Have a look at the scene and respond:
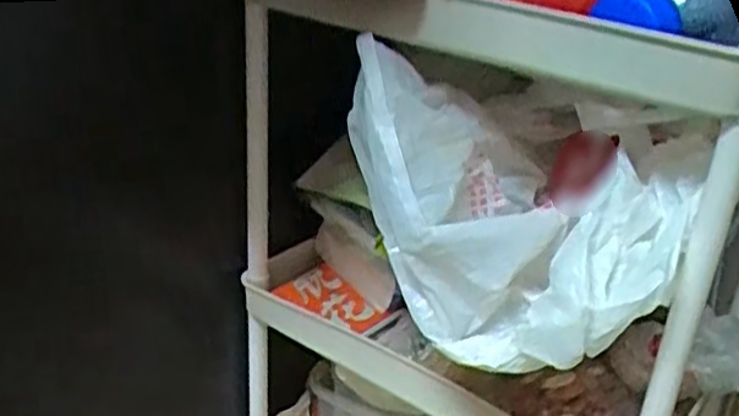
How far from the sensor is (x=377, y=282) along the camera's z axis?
59.8 cm

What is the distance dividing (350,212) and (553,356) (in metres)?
0.259

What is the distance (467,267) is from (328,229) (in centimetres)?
24.9

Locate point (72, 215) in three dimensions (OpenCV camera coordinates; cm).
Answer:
(-21.3, 0.6, 56.1)

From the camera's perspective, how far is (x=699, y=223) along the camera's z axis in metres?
0.373

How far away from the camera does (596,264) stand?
0.375 meters

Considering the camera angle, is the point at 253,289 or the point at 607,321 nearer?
the point at 607,321

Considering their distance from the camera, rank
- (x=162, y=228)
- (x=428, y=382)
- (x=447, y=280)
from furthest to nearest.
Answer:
(x=162, y=228), (x=428, y=382), (x=447, y=280)

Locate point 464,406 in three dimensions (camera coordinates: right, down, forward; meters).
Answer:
(0.061, 0.128, 0.504)

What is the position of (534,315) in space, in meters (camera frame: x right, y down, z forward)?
(0.081, 0.053, 0.386)

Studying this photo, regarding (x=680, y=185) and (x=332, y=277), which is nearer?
(x=680, y=185)

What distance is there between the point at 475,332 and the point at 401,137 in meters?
0.111

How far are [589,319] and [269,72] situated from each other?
0.940 feet

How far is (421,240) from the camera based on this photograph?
15.60 inches

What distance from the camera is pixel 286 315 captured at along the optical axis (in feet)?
1.946

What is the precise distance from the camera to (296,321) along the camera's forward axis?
23.08 inches

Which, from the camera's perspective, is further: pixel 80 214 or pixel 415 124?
pixel 80 214

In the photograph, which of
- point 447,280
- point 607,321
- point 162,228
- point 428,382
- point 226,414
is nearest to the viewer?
point 607,321

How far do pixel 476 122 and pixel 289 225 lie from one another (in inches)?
9.18

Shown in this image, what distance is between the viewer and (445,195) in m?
0.404

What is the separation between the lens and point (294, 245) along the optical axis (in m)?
0.656

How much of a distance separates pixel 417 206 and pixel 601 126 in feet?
0.484

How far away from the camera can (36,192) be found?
1.685 feet
